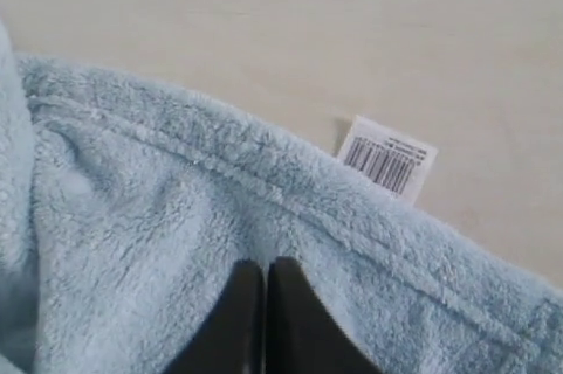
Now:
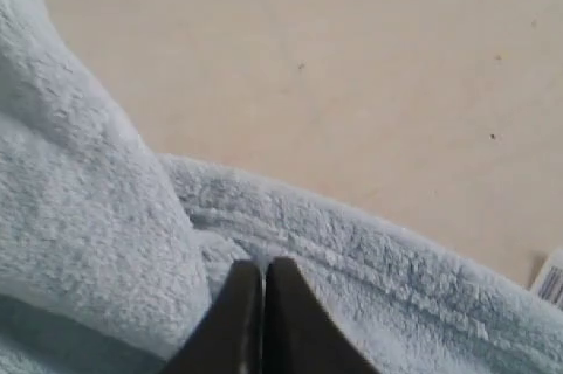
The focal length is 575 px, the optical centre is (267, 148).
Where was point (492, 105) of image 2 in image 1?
out of view
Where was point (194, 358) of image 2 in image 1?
on the gripper
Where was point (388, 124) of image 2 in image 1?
out of view
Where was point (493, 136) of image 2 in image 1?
out of view
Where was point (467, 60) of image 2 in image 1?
out of view
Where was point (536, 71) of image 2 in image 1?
out of view
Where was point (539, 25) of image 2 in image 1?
out of view
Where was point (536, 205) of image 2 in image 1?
out of view
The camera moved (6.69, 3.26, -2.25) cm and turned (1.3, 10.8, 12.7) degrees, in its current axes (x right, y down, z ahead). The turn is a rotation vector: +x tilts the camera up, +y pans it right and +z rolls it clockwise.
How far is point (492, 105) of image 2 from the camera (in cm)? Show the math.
Match in image 1: out of view, so can't triangulate
Depth by eye: about 22.6 cm
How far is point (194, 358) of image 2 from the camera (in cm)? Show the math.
Match in image 1: it moves with the camera, so can't triangulate
Depth by eye: about 7.9 cm
